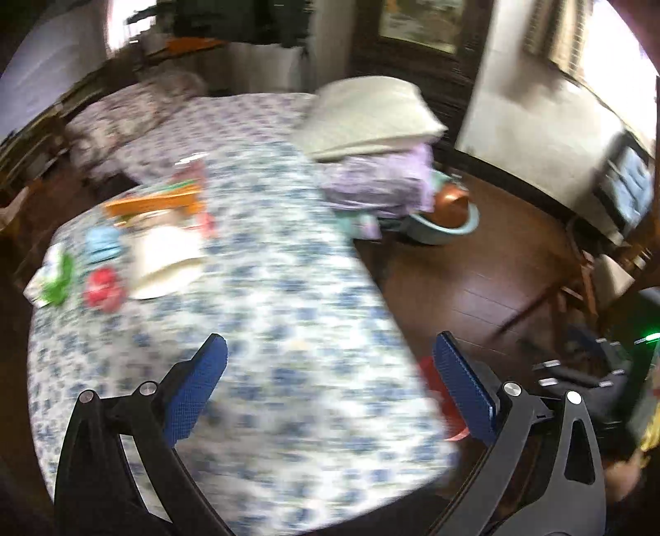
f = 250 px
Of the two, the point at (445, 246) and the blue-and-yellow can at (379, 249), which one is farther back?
There isn't a blue-and-yellow can in this view.
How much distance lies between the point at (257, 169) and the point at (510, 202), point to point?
around 1.526 metres
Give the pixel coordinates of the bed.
(268, 330)
